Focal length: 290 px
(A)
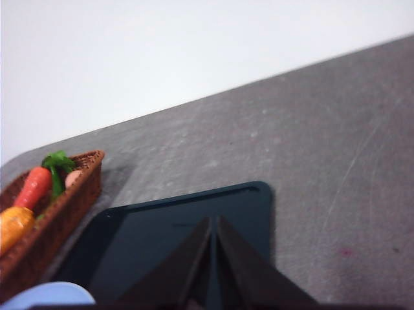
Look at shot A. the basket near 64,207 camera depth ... 0.40 meters
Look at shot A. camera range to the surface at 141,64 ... 0.73 meters
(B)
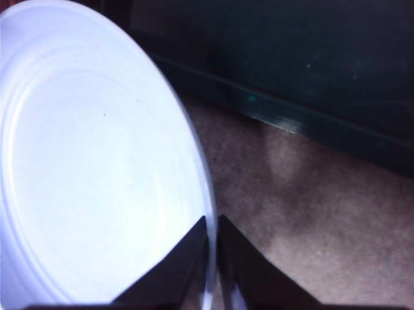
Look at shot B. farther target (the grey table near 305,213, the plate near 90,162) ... the plate
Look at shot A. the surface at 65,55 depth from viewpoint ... 0.75 meters
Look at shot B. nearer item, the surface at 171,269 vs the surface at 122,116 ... the surface at 171,269
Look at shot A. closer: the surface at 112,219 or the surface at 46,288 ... the surface at 46,288
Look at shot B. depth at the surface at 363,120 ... 0.11 meters
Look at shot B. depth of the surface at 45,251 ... 0.20 meters
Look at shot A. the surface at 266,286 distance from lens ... 0.07 meters
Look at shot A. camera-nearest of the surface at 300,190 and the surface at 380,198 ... the surface at 380,198
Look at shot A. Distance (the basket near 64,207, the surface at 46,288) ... 0.12 meters
